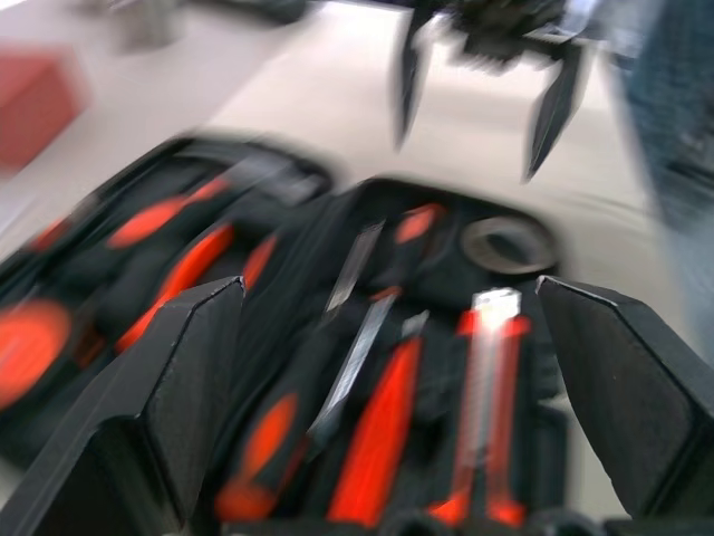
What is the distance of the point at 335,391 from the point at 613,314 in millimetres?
133

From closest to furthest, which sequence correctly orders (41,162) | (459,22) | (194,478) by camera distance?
(194,478)
(459,22)
(41,162)

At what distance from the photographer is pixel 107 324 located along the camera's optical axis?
199 millimetres

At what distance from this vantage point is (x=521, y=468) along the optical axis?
181mm

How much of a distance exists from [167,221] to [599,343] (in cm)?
22.1

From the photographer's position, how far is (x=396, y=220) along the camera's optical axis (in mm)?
276

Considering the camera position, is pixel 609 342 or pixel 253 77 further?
pixel 253 77

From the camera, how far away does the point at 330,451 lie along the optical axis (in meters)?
0.175

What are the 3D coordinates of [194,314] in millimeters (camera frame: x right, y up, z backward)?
(-27, -7, -74)

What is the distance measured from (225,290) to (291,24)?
569 mm

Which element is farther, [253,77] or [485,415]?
[253,77]

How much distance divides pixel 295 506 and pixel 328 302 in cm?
9.2

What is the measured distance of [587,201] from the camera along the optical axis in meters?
0.341

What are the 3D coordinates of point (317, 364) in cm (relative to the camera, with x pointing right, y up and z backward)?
(-1.7, -4.1, -19.5)

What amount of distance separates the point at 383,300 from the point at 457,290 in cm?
4.2

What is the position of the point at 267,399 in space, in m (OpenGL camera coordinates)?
(-0.037, -0.052, -0.181)

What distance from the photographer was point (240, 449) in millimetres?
167

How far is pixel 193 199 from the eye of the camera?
258mm

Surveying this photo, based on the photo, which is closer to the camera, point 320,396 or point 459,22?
point 320,396

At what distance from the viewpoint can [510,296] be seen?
0.239 metres

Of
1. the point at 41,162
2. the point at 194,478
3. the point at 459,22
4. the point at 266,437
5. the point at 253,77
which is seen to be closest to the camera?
the point at 194,478

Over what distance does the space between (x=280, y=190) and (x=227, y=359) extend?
0.202 m

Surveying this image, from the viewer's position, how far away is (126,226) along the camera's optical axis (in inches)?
9.38
